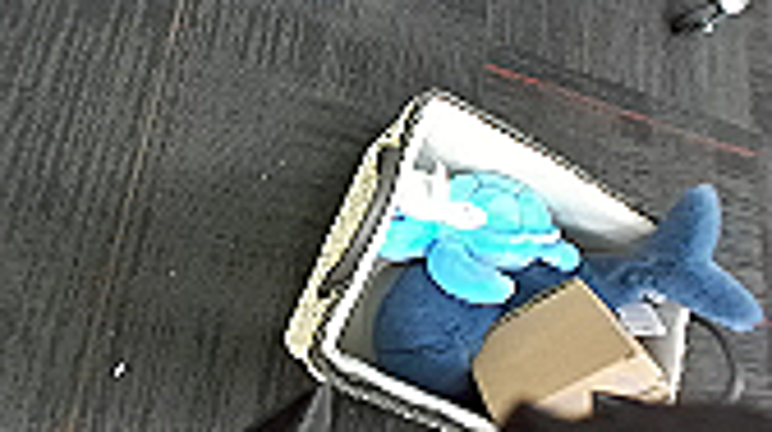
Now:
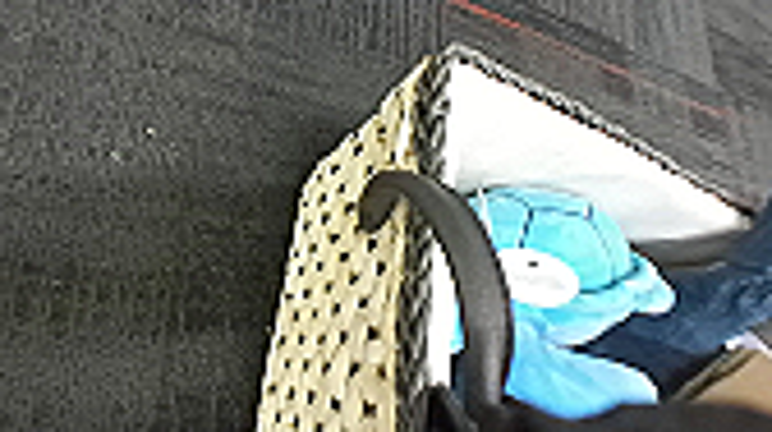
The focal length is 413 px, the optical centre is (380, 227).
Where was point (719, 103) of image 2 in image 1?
[753, 144]
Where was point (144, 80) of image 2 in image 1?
[281, 133]
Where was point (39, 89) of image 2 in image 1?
[229, 139]
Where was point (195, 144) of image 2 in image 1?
[305, 172]
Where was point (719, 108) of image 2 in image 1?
[752, 149]
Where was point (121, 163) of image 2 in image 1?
[266, 181]
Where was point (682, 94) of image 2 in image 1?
[707, 135]
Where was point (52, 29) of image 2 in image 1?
[237, 106]
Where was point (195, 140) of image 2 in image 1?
[305, 169]
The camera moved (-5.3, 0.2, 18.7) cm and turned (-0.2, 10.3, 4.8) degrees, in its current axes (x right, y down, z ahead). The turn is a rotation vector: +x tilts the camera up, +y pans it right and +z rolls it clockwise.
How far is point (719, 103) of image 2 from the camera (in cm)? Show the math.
Match in image 1: (753, 144)
Lens distortion: small
Corrected for the turn = (753, 144) rotated by (0.2, -10.3, -4.8) degrees = (629, 129)
Shift in x = 629 - 719 = -90 px
Pixels from centre = 629 - 380 = 249 px
Depth = (focal length × move right - pixels from centre × move ahead) / shift = (413 × (-5.3) - 249 × 18.7) / (-90) = (-2188.9 - 4656.3) / (-90) = -6845.2 / (-90) = 76.1 cm
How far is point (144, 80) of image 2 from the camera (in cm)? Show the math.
Match in image 1: (281, 133)
Lens distortion: small
Corrected for the turn = (281, 133) rotated by (0.2, -10.3, -4.8) degrees = (190, 138)
Shift in y = 138 - 80 = 58 px
Pixels from centre = 138 - 227 = -89 px
Depth = (focal length × move down - pixels from centre × move ahead) / shift = (413 × 0.2 - (-89) × 18.7) / 58 = (82.6 - (-1664.3)) / 58 = 1746.9 / 58 = 30.1 cm
